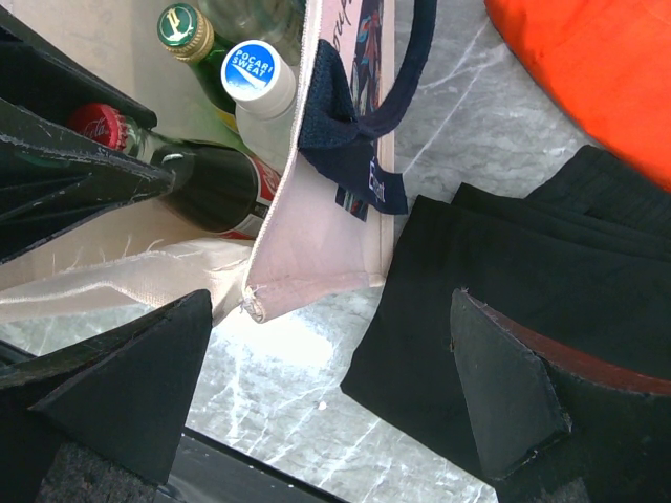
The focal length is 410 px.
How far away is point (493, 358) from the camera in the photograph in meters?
0.101

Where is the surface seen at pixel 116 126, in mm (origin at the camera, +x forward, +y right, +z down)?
(159, -88, -48)

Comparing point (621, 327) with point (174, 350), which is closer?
point (174, 350)

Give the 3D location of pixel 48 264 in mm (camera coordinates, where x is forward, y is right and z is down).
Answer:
(190, -137, 7)

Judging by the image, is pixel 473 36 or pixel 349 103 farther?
pixel 473 36

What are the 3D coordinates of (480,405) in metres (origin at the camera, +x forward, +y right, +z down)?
(0.112, 0.037, 0.042)

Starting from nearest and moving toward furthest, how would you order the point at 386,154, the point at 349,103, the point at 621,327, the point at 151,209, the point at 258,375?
the point at 349,103 → the point at 151,209 → the point at 621,327 → the point at 386,154 → the point at 258,375

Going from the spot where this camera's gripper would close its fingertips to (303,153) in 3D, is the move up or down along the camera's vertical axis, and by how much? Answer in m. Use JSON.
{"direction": "up", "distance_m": 0.051}

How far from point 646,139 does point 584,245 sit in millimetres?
101

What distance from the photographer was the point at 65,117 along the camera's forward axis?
0.152 metres

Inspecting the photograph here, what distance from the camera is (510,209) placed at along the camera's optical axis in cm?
32.6

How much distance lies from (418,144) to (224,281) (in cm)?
26.8

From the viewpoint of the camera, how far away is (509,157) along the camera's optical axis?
36.1 centimetres

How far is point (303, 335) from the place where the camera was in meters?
0.389

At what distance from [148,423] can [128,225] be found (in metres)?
0.159

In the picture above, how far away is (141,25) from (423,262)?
273mm

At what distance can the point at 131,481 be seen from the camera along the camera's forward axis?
9.7cm

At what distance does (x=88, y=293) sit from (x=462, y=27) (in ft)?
1.225

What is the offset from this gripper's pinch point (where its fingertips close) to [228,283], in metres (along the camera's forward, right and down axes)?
(0.011, -0.040, -0.005)

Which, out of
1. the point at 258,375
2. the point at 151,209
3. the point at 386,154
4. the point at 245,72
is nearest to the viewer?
the point at 245,72

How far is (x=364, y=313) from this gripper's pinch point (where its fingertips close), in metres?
0.234

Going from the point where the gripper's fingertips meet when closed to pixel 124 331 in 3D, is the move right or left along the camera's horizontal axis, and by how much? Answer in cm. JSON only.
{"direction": "left", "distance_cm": 5.1}

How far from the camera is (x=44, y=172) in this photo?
136 mm

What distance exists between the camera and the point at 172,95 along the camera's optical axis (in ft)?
0.982

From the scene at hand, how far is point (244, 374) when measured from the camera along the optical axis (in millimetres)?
399

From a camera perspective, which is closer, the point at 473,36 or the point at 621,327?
the point at 621,327

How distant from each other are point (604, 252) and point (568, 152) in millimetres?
97
